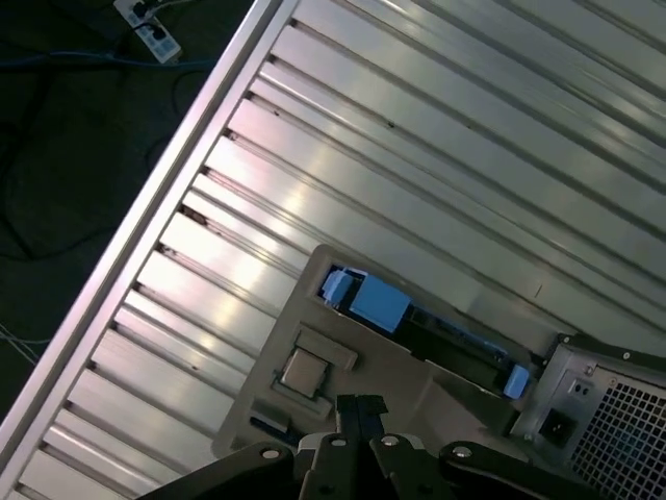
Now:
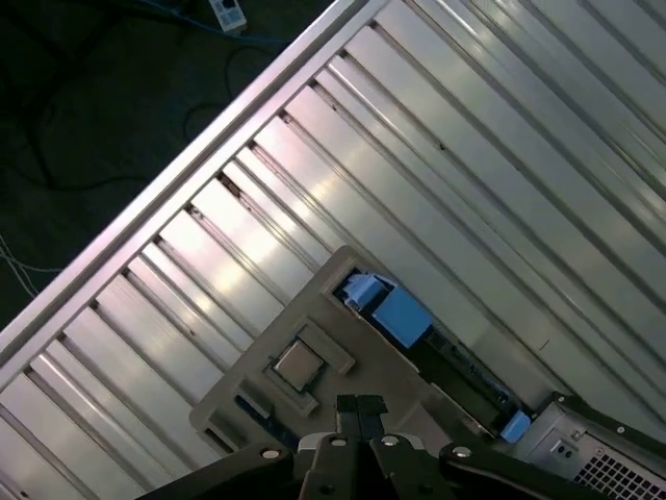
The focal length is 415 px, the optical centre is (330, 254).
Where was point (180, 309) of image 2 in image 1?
[176, 348]
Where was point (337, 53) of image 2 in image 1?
[265, 59]
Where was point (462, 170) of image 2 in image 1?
[416, 142]
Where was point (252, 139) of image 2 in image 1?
[204, 164]
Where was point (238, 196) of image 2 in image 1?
[205, 223]
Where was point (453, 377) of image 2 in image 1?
[445, 349]
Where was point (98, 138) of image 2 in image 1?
[65, 198]
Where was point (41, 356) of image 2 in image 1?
[52, 429]
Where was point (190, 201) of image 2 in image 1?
[159, 240]
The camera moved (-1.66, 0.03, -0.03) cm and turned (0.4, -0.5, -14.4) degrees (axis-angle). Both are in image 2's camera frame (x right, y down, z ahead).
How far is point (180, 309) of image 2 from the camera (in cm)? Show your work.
In image 1: (176, 348)
Lens distortion: small
Corrected for the turn = (176, 348) rotated by (-0.4, 0.5, 14.4) degrees = (161, 310)
Disparity in x = 161 - 180 = -19 px
Pixels from centre = 161 - 330 = -169 px
Depth = (focal length * move right - pixels from centre * move ahead) / disparity = (415 * (-1.66) - (-169) * (-0.03)) / (-19) = (-688.9 - 5.07) / (-19) = -693.97 / (-19) = 36.5 cm
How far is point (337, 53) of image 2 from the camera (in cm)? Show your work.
In image 1: (265, 59)
Lens distortion: small
Corrected for the turn = (265, 59) rotated by (-0.4, 0.5, 14.4) degrees = (319, 53)
Disparity in x = 319 - 337 = -18 px
Pixels from centre = 319 - 330 = -11 px
Depth = (focal length * move right - pixels from centre * move ahead) / disparity = (415 * (-1.66) - (-11) * (-0.03)) / (-18) = (-688.9 - 0.33) / (-18) = -689.23 / (-18) = 38.3 cm
